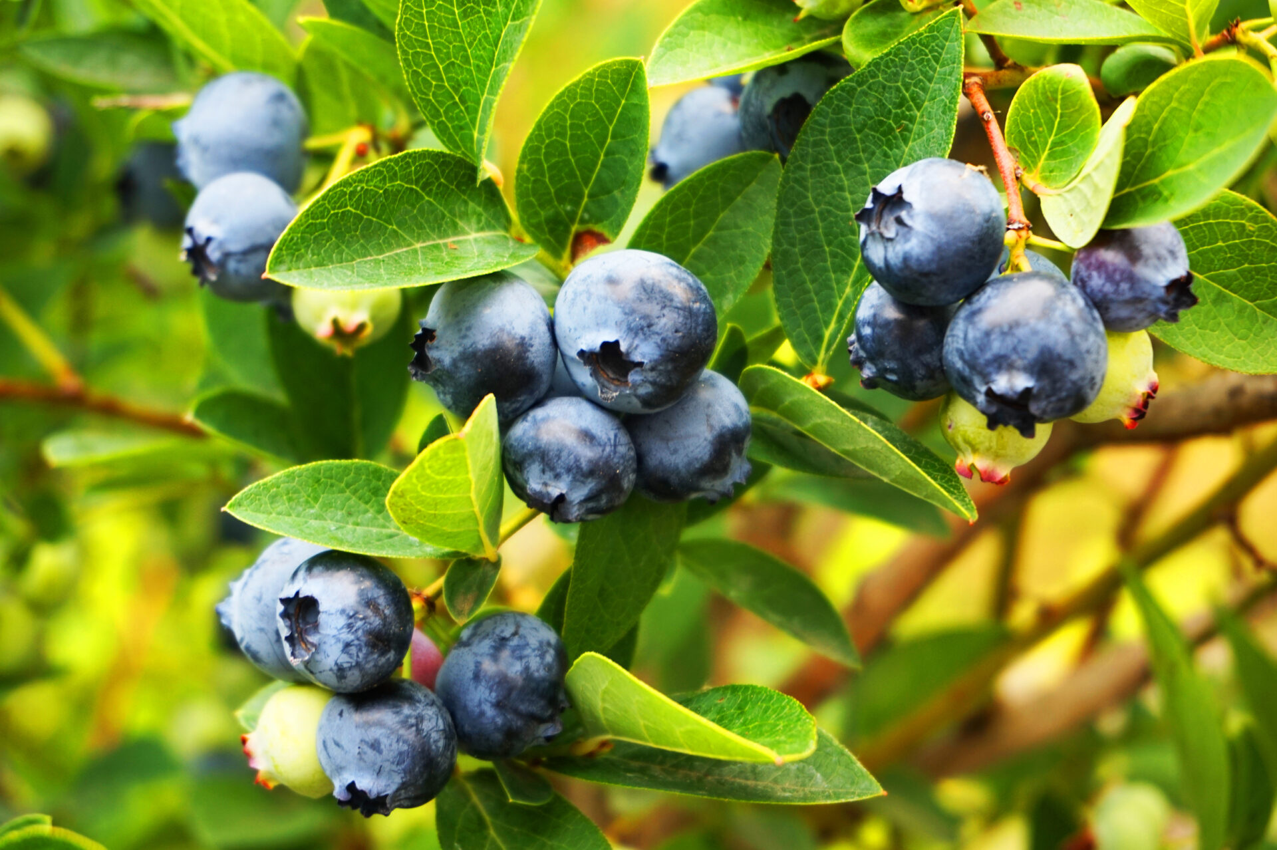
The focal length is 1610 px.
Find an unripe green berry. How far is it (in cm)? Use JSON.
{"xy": [288, 741], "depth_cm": 17.2}
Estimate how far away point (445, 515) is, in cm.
15.9
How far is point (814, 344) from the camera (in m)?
0.18
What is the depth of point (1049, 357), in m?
0.15
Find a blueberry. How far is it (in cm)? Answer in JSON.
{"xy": [1025, 351], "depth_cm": 15.0}
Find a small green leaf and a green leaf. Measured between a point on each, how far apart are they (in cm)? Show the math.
Small green leaf: pixel (728, 776), depth ≈ 17.2 cm
Green leaf: pixel (846, 179), depth ≈ 17.1 cm
Difference across the image ≈ 6.5 cm
Depth difference = 17.2 - 17.1 = 0.1 cm
Straight-line distance = √(difference across the image² + depth difference²) = √(6.5² + 0.1²) = 6.5 cm
